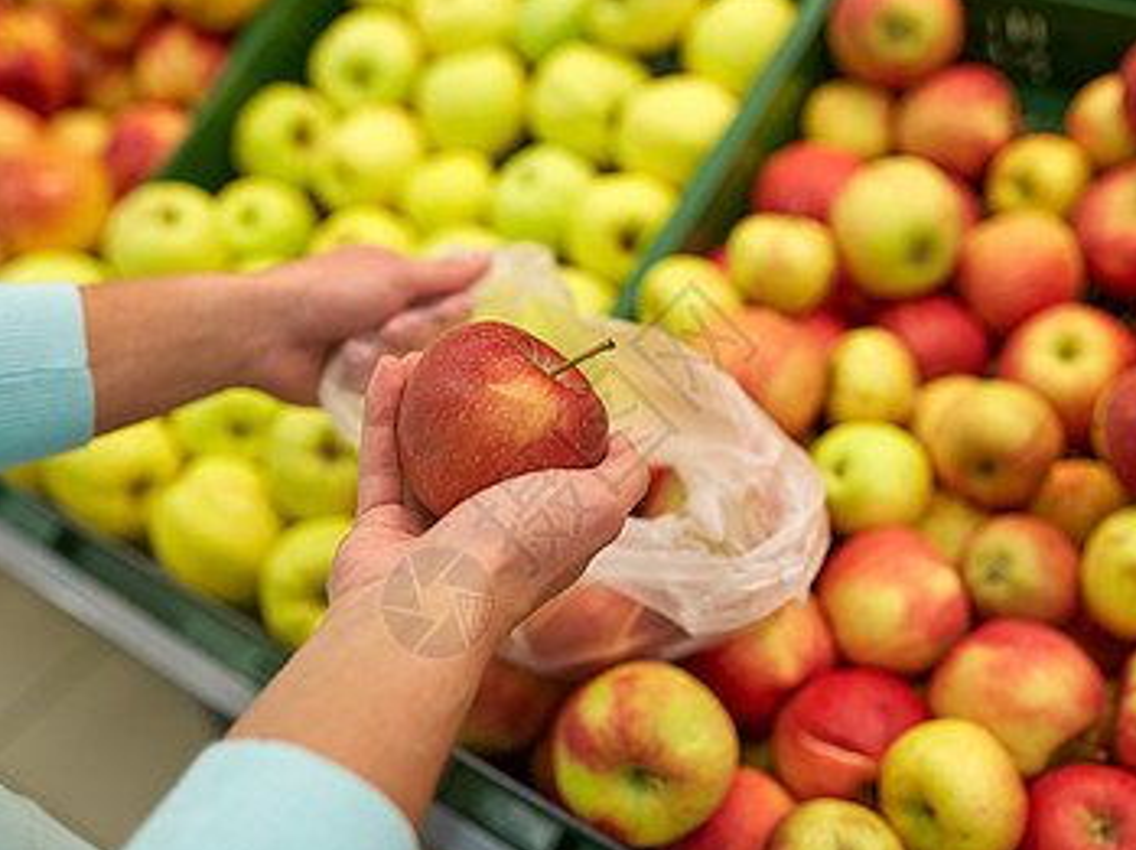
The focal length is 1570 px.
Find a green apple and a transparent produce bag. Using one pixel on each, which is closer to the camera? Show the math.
Green apple: pixel (216, 529), depth ~ 82.4 cm
Transparent produce bag: pixel (675, 428), depth ~ 71.5 cm
Compare the depths: 71.5 < 82.4
Answer: transparent produce bag
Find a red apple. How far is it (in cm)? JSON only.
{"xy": [1088, 832], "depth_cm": 64.2}
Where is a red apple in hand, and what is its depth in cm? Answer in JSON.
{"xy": [493, 415], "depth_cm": 56.9}
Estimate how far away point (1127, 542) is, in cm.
69.2
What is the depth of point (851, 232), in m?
0.813
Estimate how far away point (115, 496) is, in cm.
88.1
